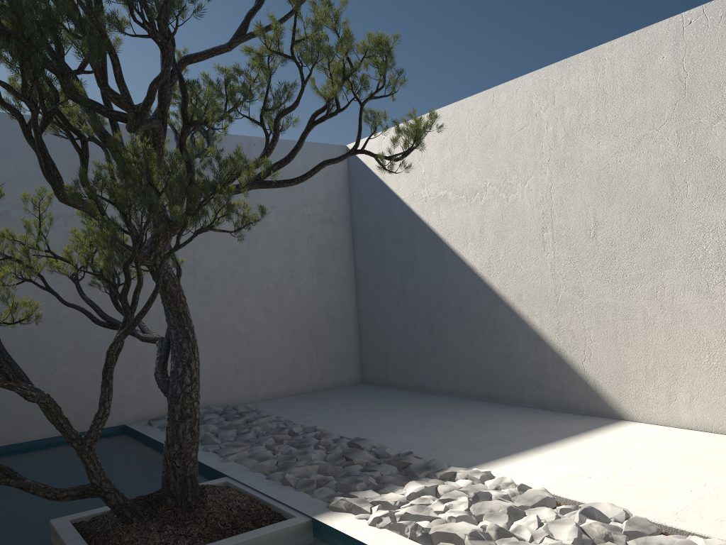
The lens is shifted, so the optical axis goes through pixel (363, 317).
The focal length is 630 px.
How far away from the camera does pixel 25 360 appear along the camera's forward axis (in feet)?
17.4

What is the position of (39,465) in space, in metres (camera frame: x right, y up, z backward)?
(-2.40, -1.09, -4.64)

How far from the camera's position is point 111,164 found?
2541mm

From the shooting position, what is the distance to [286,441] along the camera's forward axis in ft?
15.1

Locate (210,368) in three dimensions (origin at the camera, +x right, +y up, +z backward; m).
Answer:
(-1.52, -0.50, -6.25)

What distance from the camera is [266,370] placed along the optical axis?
6623 millimetres

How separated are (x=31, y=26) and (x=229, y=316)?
14.1 feet

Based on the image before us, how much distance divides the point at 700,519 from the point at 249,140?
534 centimetres

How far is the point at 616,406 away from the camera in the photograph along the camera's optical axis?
4.70 m

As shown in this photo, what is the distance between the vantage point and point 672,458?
365 centimetres

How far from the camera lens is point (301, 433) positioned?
192 inches

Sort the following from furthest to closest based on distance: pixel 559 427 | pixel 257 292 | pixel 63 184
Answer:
pixel 257 292
pixel 559 427
pixel 63 184

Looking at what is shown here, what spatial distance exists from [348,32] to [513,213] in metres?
3.10

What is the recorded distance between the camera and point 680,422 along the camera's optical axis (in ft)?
14.2

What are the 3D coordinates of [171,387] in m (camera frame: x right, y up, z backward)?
(-0.93, -0.33, -3.04)

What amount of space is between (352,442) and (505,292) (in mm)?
2048

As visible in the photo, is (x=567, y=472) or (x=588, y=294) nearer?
(x=567, y=472)

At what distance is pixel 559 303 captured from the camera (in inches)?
198

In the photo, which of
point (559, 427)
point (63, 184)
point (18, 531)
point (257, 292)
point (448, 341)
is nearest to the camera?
point (63, 184)

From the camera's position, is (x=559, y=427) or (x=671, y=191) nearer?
(x=671, y=191)

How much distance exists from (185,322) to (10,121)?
3371 mm

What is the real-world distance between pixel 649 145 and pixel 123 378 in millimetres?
4754
